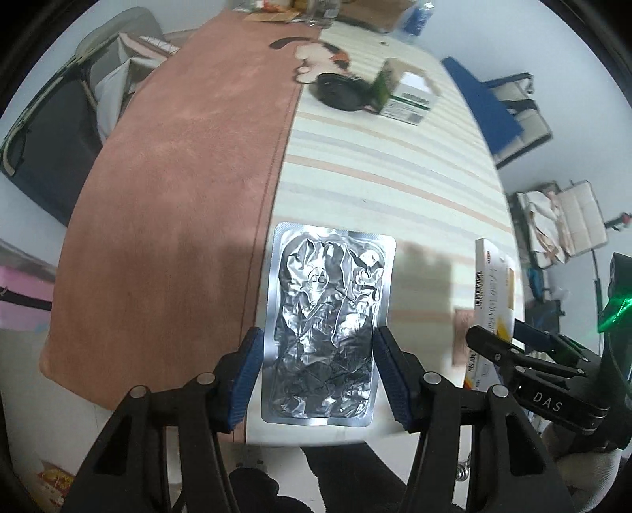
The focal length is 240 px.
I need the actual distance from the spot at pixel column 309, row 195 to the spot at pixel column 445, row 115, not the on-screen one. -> 412 millimeters
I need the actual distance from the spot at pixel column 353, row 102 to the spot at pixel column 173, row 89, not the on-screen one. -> 307 millimeters
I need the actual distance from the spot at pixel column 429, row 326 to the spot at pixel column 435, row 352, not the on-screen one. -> 34 millimeters
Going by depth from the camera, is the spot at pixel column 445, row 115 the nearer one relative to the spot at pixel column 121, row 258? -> no
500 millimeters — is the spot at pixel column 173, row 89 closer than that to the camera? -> yes
